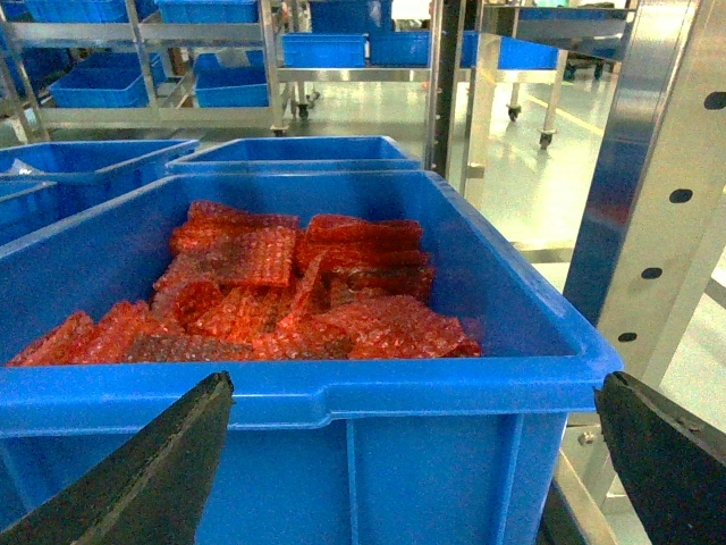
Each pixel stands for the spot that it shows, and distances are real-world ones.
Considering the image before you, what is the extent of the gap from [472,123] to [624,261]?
64.6cm

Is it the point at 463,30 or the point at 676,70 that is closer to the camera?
the point at 676,70

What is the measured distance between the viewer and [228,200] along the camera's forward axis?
60.3 cm

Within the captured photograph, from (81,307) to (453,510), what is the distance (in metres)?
0.329

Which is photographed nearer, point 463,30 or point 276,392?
point 276,392

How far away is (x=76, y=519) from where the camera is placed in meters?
0.060

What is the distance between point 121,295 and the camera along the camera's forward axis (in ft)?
1.431

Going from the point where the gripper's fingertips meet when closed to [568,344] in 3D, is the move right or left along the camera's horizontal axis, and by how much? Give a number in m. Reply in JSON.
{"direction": "right", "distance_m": 0.076}

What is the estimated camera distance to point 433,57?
0.818 m

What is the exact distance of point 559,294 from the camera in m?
0.234

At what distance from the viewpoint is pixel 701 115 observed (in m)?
0.228

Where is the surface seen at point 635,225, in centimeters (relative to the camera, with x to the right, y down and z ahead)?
(15.2, -3.2, 26.0)

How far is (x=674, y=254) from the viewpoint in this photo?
0.271 meters

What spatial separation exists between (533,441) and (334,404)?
0.289 ft

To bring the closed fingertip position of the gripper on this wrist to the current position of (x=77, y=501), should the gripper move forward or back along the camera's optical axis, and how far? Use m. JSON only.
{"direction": "back", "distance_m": 0.038}

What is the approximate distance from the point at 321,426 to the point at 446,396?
4.7 cm

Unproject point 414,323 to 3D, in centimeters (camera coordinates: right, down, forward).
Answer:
(3.3, 3.1, 34.1)

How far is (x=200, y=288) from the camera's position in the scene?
40.3 centimetres

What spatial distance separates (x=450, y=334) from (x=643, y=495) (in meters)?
0.239

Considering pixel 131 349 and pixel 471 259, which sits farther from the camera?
pixel 471 259

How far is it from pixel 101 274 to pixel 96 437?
0.268 meters

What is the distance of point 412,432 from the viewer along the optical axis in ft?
0.601

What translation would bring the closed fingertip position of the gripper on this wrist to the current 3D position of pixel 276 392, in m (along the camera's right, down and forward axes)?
(-0.042, 0.016, 0.061)

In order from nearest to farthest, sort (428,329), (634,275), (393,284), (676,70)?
(676,70)
(634,275)
(428,329)
(393,284)

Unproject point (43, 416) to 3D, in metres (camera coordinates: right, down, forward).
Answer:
(-0.115, 0.048, 0.161)

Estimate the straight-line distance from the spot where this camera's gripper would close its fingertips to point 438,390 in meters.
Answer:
0.070

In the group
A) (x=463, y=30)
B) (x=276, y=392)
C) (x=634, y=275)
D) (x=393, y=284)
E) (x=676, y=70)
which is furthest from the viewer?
(x=463, y=30)
